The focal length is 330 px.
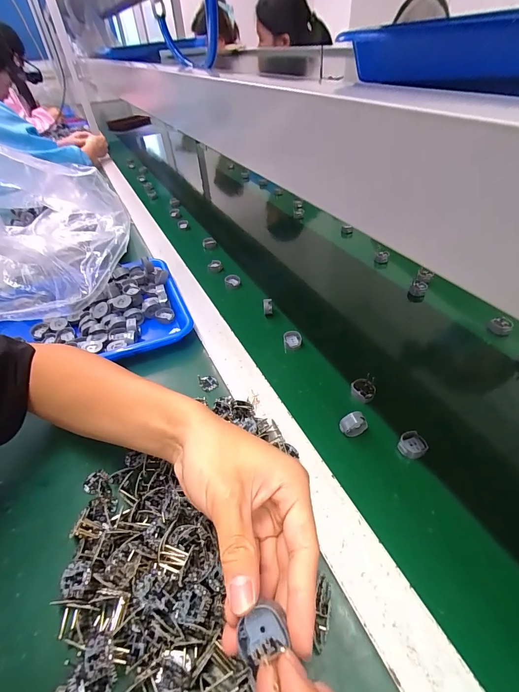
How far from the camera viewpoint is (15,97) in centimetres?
138.6

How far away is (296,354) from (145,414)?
26.0 cm

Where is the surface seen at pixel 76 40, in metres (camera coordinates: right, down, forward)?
(-0.684, -1.141, 1.225)

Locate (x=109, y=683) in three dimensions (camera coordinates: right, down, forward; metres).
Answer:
(-0.105, 0.235, 0.228)

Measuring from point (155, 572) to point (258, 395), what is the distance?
0.684ft

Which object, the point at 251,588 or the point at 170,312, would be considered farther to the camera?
the point at 170,312

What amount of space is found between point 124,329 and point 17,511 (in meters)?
0.251

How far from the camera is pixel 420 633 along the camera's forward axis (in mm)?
241

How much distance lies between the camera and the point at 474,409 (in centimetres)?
94.5

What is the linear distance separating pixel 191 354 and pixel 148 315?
0.103 m

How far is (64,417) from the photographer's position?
1.015ft

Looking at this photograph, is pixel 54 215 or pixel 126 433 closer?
pixel 126 433

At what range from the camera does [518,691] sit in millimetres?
223

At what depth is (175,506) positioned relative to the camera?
0.918 ft

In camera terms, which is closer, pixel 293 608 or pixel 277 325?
pixel 293 608

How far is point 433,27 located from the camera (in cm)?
21.3

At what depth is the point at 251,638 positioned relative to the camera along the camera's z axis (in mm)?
167

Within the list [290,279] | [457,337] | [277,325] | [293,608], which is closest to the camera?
[293,608]

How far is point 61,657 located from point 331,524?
0.230 meters

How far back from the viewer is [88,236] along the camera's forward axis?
0.575 meters

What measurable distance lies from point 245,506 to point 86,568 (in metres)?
0.167

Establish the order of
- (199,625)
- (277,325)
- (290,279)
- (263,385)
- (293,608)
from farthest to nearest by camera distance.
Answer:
1. (290,279)
2. (277,325)
3. (263,385)
4. (199,625)
5. (293,608)

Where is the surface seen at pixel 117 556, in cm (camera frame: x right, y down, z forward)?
(-11.5, 17.2, 26.8)
